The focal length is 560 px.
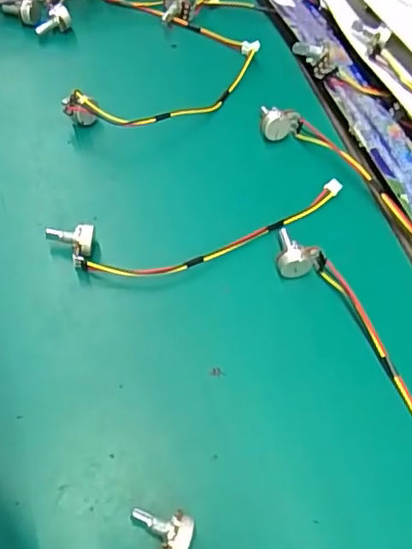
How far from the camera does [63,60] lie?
0.354 m

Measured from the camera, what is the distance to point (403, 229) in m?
0.311

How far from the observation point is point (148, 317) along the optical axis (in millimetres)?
280

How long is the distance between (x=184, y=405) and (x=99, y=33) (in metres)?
0.252

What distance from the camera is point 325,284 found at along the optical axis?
29.4 cm

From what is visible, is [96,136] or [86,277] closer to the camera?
[86,277]

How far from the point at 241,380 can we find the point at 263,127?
0.484ft

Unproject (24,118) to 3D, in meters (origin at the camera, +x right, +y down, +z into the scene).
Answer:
(-0.113, -0.098, 0.334)

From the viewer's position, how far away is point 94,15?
372 mm

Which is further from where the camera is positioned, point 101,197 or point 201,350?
point 101,197

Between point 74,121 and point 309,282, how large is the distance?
16.6 centimetres

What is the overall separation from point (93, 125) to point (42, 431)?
0.176 metres

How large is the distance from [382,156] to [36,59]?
0.225 meters

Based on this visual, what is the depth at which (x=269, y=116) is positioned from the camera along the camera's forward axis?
1.066 ft

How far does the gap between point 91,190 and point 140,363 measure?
0.105 meters

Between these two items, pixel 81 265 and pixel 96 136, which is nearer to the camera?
pixel 81 265

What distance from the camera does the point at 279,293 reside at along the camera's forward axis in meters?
0.294

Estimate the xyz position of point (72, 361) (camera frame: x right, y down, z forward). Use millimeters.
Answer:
(-63, 40, 263)

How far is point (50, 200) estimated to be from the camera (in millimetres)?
307

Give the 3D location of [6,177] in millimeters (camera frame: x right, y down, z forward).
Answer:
(-115, -56, 311)

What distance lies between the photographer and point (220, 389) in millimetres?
268
